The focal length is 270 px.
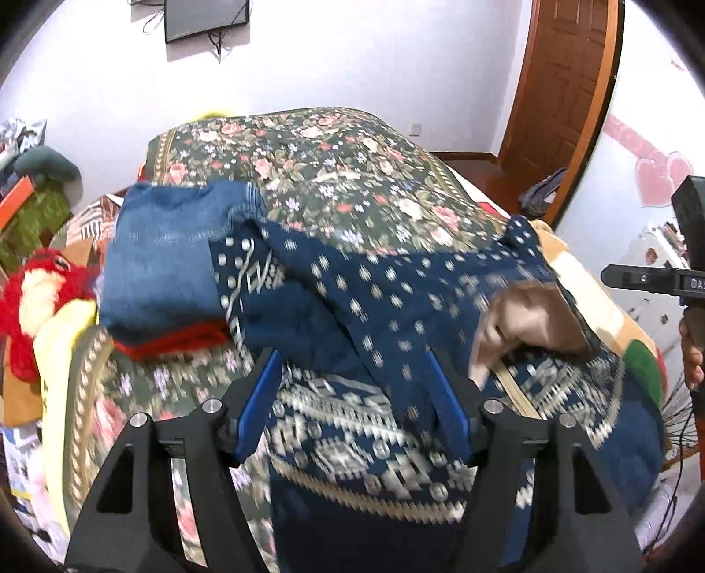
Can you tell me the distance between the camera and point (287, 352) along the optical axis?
9.05 inches

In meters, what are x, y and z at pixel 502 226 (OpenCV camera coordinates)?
(0.268, -0.103, 0.428)

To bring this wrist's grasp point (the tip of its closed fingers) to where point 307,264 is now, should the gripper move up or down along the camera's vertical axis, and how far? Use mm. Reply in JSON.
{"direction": "up", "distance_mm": 52}

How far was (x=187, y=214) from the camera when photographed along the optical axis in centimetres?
32.6

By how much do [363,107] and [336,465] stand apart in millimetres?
1614

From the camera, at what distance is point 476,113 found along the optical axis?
1.56m

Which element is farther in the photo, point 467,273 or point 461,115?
point 461,115

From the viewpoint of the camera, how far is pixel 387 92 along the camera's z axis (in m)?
1.28

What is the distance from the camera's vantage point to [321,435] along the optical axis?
19.2 centimetres

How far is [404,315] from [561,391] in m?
0.17

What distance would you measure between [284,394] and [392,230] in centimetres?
25.7

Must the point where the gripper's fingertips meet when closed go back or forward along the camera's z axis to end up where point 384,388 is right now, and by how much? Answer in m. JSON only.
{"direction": "forward", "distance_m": 0.080}

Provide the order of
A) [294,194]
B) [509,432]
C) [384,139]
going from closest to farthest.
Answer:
[509,432] → [294,194] → [384,139]

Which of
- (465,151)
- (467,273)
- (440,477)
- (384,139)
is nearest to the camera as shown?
(440,477)

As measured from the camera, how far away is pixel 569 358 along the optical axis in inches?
7.89

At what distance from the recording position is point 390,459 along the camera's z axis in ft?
0.53

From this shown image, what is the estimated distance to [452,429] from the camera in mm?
74

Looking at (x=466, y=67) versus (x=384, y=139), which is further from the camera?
(x=466, y=67)

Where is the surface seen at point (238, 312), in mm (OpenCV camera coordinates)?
(-104, 26, 231)

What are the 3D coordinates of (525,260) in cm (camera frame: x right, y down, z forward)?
(22.6, -3.0, 30.4)

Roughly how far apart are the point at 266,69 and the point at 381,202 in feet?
3.77

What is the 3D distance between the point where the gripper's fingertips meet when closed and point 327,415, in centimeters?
10.7

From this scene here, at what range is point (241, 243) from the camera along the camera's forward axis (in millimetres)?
241

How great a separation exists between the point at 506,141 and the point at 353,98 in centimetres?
126.9

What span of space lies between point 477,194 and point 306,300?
0.53 metres

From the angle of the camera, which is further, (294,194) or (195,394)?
(294,194)

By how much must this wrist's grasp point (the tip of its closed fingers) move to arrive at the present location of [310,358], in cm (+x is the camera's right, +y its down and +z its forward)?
(-3.8, 3.2, 10.3)
